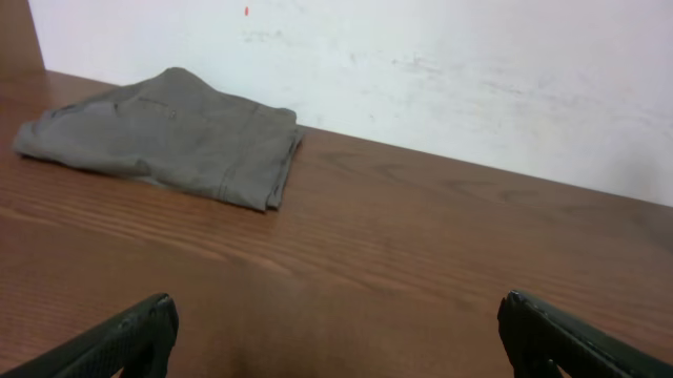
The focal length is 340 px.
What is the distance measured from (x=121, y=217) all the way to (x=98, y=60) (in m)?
0.384

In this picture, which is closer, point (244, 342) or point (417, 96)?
point (244, 342)

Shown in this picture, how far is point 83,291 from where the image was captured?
259 mm

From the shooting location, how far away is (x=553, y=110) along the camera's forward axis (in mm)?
550

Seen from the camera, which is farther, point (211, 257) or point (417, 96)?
point (417, 96)

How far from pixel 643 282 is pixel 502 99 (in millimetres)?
312

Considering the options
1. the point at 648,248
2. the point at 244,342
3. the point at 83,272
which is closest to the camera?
the point at 244,342

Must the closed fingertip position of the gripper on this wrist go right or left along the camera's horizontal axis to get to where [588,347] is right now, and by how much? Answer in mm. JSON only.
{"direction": "right", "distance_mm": 49}

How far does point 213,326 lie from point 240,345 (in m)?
0.027

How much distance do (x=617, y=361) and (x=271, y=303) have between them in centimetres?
25.6

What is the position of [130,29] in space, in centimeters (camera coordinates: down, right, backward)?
(-25.1, -32.7, -53.1)

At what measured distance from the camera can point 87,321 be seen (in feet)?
0.791

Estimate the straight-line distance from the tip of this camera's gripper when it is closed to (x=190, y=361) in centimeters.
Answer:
19.0

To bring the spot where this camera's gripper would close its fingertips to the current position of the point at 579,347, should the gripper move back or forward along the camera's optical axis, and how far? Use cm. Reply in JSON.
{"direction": "back", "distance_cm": 2.9}

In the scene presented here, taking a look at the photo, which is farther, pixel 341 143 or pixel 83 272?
pixel 341 143

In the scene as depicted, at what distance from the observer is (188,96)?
47.3 cm

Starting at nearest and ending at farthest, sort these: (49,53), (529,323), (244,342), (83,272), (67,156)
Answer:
(529,323), (244,342), (83,272), (67,156), (49,53)

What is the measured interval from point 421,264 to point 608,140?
0.451 m

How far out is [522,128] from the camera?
0.570 meters

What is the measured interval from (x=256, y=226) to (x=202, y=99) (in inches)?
9.52

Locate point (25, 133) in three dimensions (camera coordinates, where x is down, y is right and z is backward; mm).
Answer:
(-59, -332, -358)

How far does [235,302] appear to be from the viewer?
27.8 cm

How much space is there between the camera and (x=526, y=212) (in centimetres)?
50.5

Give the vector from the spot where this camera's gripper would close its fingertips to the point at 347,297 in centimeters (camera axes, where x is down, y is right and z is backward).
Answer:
(6.3, 0.9, -21.2)

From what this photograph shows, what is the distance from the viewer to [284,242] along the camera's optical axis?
13.78 inches

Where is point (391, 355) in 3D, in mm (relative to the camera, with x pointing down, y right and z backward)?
(131, 42, -268)

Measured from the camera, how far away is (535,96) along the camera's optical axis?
1.770 ft
